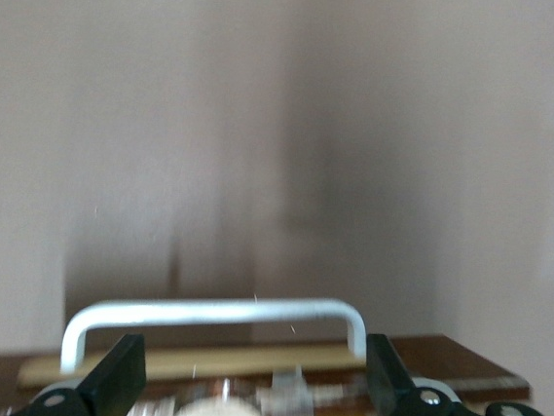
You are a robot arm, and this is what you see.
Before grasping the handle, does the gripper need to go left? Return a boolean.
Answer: True
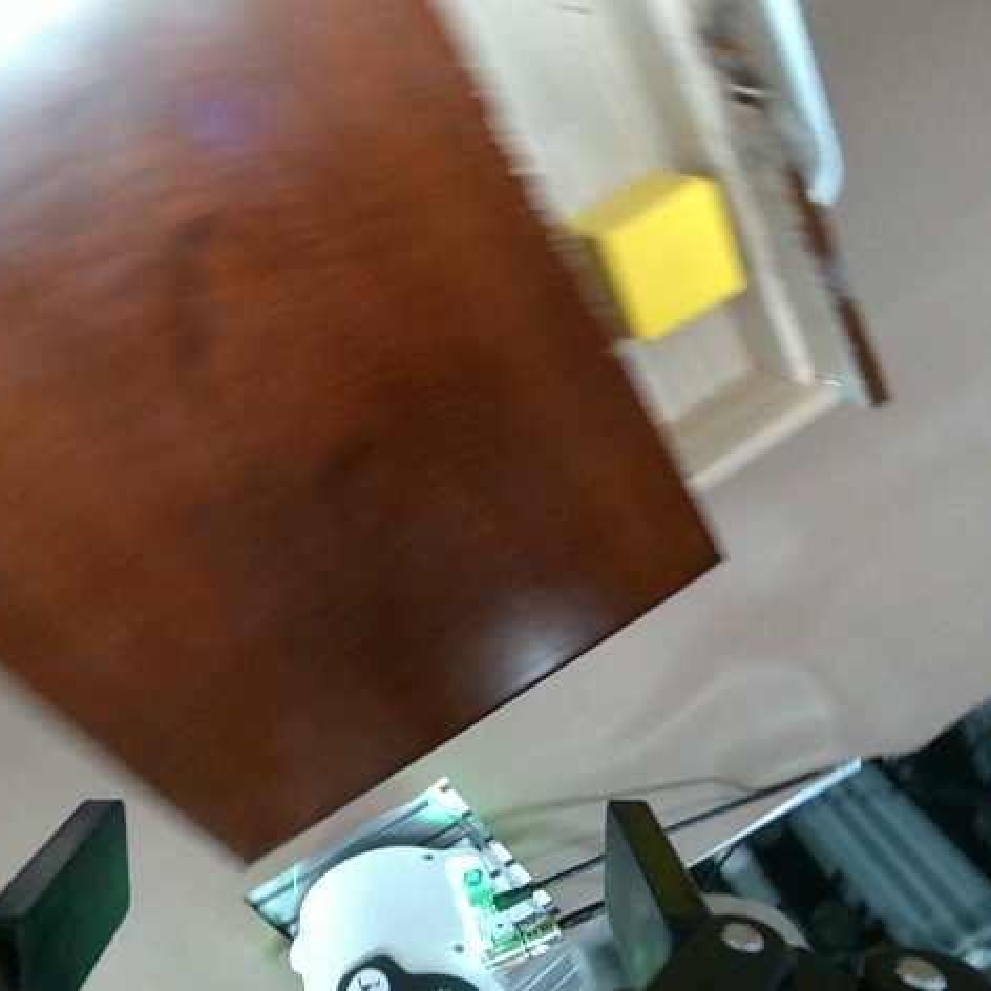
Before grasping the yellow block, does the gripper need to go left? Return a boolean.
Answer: False
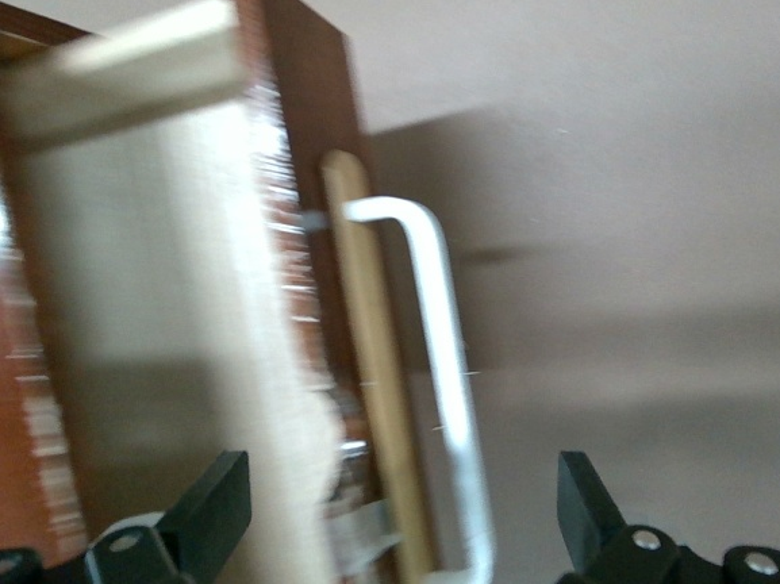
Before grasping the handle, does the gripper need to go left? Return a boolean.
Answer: False
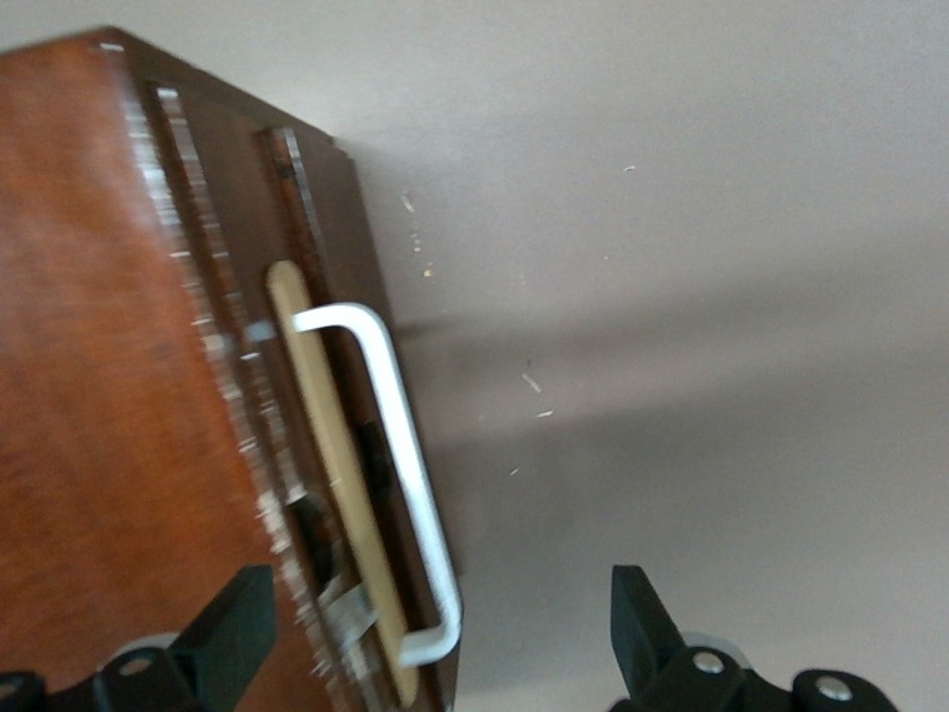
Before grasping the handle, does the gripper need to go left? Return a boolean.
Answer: True
